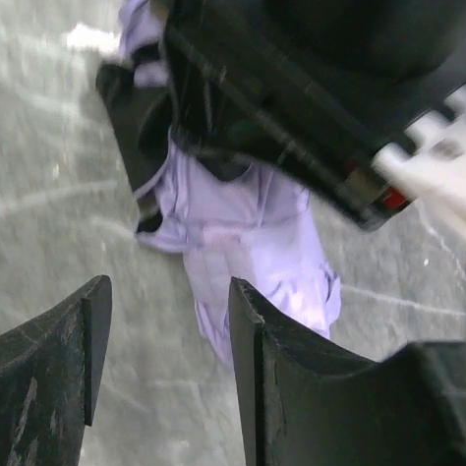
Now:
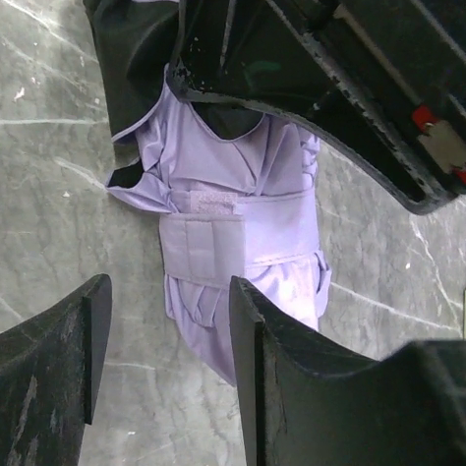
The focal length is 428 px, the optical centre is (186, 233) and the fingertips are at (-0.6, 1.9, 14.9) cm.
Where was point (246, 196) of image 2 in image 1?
[249, 227]
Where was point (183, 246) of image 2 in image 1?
[204, 275]
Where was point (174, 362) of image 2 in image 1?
[214, 376]
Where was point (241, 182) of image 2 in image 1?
[243, 215]
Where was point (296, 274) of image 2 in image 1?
[304, 287]
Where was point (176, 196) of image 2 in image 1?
[193, 234]
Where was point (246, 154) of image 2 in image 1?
[243, 193]
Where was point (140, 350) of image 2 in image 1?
[182, 369]
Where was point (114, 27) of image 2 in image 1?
[123, 108]
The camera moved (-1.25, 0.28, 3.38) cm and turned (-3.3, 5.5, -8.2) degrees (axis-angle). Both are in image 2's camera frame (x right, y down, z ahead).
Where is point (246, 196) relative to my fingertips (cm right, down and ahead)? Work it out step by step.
Same point in image 1: (249, 227)
Lens distortion: small
Corrected for the turn = (249, 227) rotated by (3.3, -5.5, 8.2) degrees = (210, 209)
Disparity in x = 210 − 246 = -36 px
Pixels from centre = 210 − 186 = 24 px
Depth = (focal length × move right − pixels from centre × move ahead) / disparity = (428 × (-1.25) − 24 × 3.38) / (-36) = (-535 − 81.12) / (-36) = -616.12 / (-36) = 17.1 cm
Right of the camera = (x − centre x) × depth / focal length = (246 − 186) × 17.1 / 428 = 2.4 cm
Down from the camera = (y − centre y) × depth / focal length = (196 − 233) × 17.1 / 428 = -1.5 cm
From the fingertips = (right, down, depth) − fingertips = (2.4, -1.5, 17.1) − (-0.6, 1.9, 14.9) = (3.0, -3.4, 2.2) cm
If I closed now, would that point be between the fingertips? no
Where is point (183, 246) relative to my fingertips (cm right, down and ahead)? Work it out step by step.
Same point in image 1: (204, 275)
Lens distortion: small
Corrected for the turn = (204, 275) rotated by (3.3, -5.5, 8.2) degrees = (159, 250)
Disparity in x = 159 − 183 = -24 px
Pixels from centre = 159 − 186 = -27 px
Depth = (focal length × move right − pixels from centre × move ahead) / disparity = (428 × (-1.25) − (-27) × 3.38) / (-24) = (-535 − (-91.26)) / (-24) = -443.74 / (-24) = 18.5 cm
Right of the camera = (x − centre x) × depth / focal length = (183 − 186) × 18.5 / 428 = -0.1 cm
Down from the camera = (y − centre y) × depth / focal length = (246 − 233) × 18.5 / 428 = 0.6 cm
From the fingertips = (right, down, depth) − fingertips = (-0.1, 0.6, 18.5) − (-0.6, 1.9, 14.9) = (0.5, -1.3, 3.6) cm
If I closed now, would that point be between the fingertips? no
